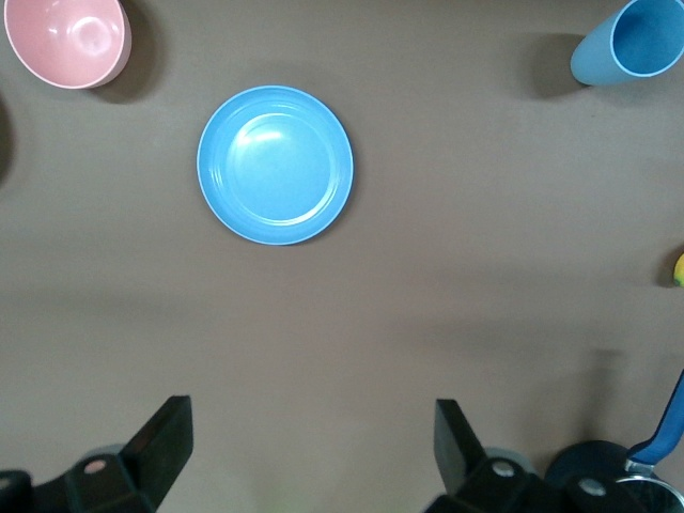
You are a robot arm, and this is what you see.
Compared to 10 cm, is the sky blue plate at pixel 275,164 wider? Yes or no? yes
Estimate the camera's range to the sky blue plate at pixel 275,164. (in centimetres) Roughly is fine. 54
